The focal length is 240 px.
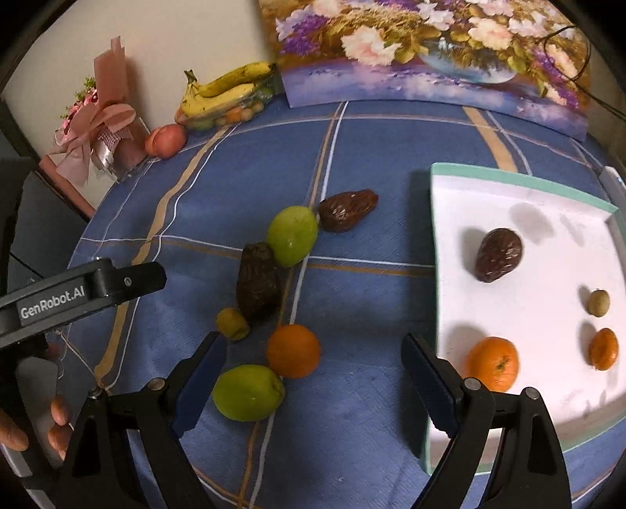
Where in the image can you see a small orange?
[603,349]

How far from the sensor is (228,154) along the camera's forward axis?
1.032 ft

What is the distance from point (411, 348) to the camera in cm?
9.7

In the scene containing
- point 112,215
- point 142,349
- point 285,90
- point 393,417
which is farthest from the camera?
point 112,215

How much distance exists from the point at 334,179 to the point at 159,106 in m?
0.58

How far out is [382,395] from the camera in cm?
13.7

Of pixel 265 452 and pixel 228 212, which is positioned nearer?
pixel 265 452

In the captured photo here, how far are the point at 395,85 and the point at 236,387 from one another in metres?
0.42

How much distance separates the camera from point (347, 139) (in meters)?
0.26

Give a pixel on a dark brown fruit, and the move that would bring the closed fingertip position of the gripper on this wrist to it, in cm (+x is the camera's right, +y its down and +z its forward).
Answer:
(499, 255), offset (12.9, -4.6, 0.0)

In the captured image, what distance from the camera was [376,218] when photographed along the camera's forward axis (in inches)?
7.87

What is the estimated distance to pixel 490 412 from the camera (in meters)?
0.05

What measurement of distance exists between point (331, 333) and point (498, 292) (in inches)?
5.19

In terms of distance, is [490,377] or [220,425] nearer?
[490,377]

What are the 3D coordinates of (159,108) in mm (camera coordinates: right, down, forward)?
(-404, -426, 435)

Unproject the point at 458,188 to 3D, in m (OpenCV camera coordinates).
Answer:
(0.137, -0.075, 0.185)

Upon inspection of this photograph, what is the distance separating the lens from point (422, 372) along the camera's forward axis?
0.278ft

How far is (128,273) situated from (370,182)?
8.41 inches

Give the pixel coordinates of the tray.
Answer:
(436, 298)

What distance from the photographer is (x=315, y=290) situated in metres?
0.18
